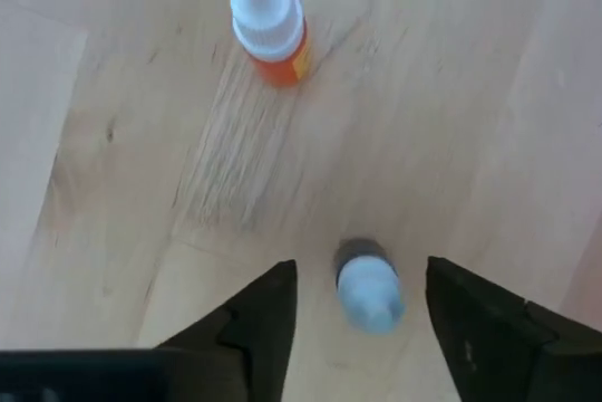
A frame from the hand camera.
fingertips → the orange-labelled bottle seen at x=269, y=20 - 0.071 meters
